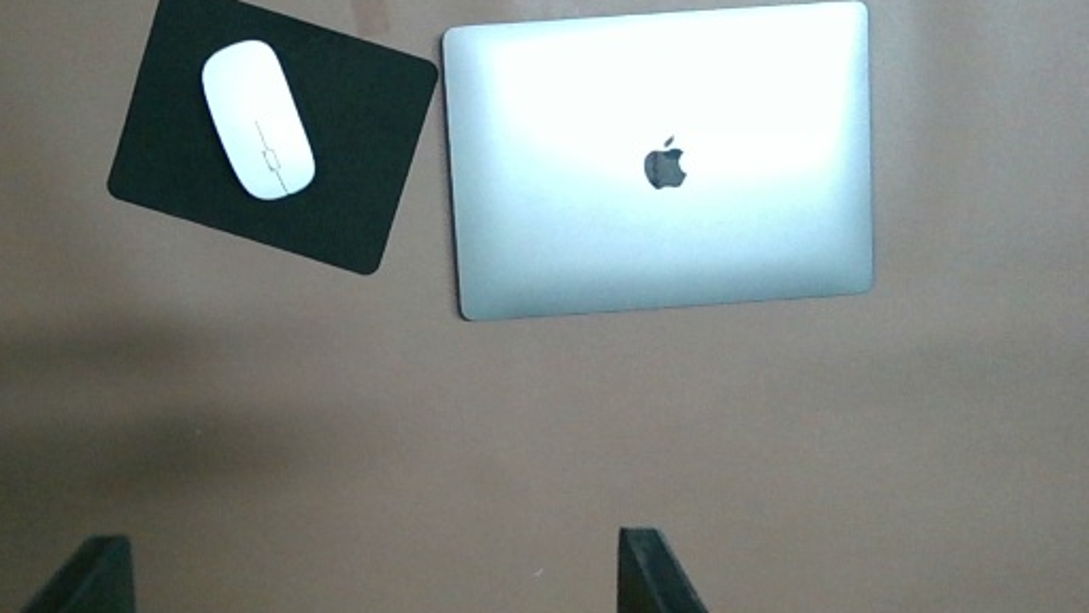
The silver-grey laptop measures 208 millimetres across.
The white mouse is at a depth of 575 millimetres.
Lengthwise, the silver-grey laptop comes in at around 301 millimetres.
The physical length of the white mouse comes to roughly 110 millimetres.
